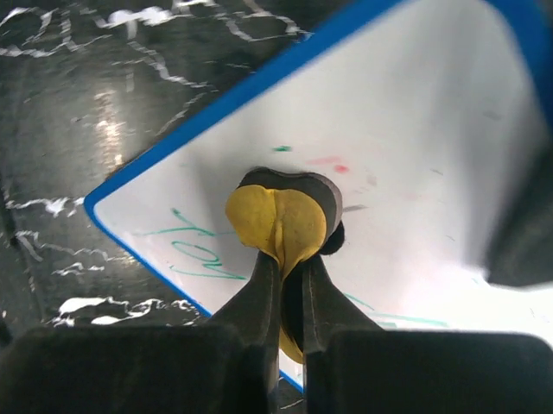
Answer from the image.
1. Let me know the depth of point (119, 137). (in centimeters) Round it. Tell me briefly.
Depth: 21 centimetres.
2. What distance separates point (327, 251) from point (517, 195) in centimeters? Round it. Answer in a sentence.
My estimate is 7 centimetres.
3. Point (517, 195) — depth in centimeters? Round it. Tell me briefly.
Maybe 10 centimetres.
4. Is point (184, 228) nearer than 30 centimetres to the camera or not?
Yes
5. Where along the depth axis is point (422, 83), counting from the camera in centimeters? Round it. Answer in a sentence.
I'd estimate 9 centimetres.
6. If you measured from the camera, how much farther would point (327, 251) be than point (266, 236) in centimeters? Round it. Answer in a sentence.
The gap is 2 centimetres.
7. Distance of point (88, 302) from the lens in centimeters? Round it. Tell me briefly.
Estimated at 24 centimetres.
8. Let me check the distance from point (266, 236) to point (88, 302). (in centimeters) Round it. Tell me briefly.
Best guess: 17 centimetres.
